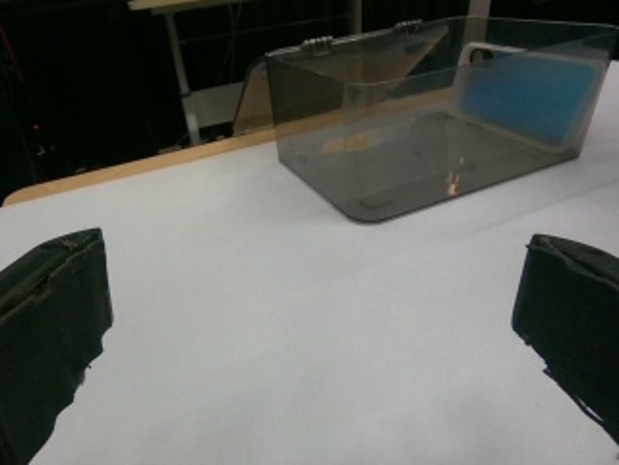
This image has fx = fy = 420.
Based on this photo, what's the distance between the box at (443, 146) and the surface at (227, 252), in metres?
0.166

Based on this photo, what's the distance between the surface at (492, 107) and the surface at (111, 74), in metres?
1.630

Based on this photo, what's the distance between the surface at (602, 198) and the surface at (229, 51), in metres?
1.768

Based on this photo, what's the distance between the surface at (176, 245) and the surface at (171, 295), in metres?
0.057

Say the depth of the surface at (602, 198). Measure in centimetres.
31.6

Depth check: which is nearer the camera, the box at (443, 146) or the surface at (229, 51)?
box at (443, 146)

